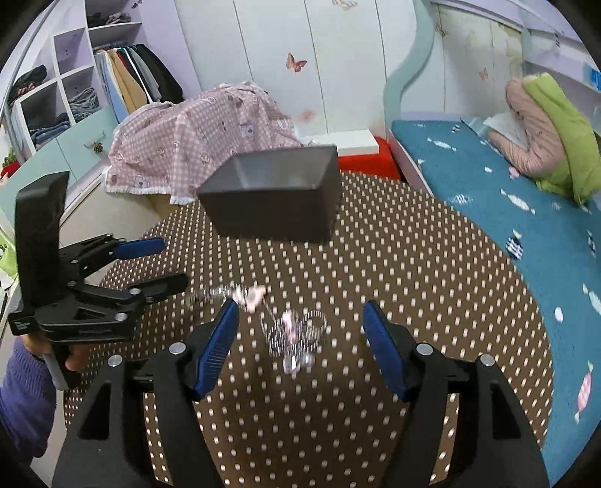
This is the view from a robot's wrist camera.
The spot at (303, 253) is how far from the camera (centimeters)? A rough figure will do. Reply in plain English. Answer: Looking through the camera, the spot at (303, 253) is about 23 cm away.
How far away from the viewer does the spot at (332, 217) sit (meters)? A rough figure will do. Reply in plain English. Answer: The range from the camera to the spot at (332, 217) is 0.24 m.
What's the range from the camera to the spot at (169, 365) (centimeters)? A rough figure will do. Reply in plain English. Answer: From the lens, the spot at (169, 365) is about 6 cm away.
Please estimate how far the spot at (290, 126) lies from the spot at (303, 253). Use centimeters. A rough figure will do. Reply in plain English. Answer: The direct distance between the spot at (290, 126) and the spot at (303, 253) works out to 110 cm.
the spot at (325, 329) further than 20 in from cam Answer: nope
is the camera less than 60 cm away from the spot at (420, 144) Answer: nope
